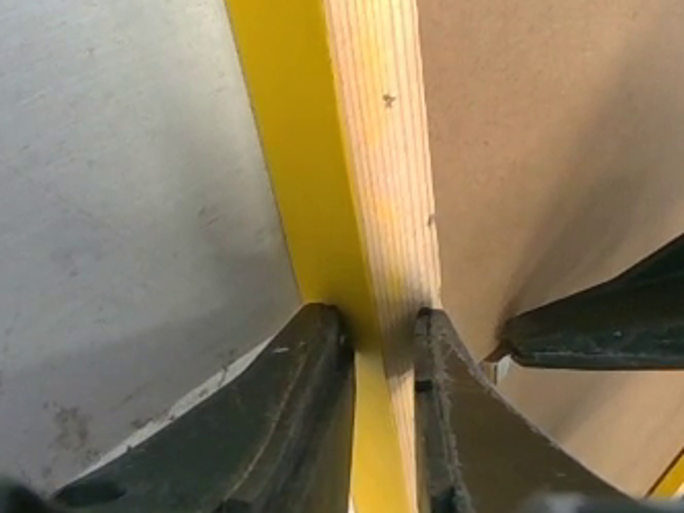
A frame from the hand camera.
[request] Can you see whether pixel (355,495) or pixel (202,485) is farther from the camera?
[A] pixel (355,495)
[B] pixel (202,485)
[reply] A
[request] Which is farther out, pixel (200,336) or pixel (204,66)?
[A] pixel (200,336)
[B] pixel (204,66)
[reply] A
[request] Please compare pixel (540,380) and pixel (240,122) and say which is nearer to the camera.
[A] pixel (540,380)
[B] pixel (240,122)
[reply] B
[request] What's the depth to pixel (551,188)?
[A] 10.2cm
[B] 17.8cm
[reply] B
[request] Can you measure pixel (240,122) to pixel (355,495)?
[A] 4.9cm
[B] 9.6cm
[C] 2.5cm
[reply] B
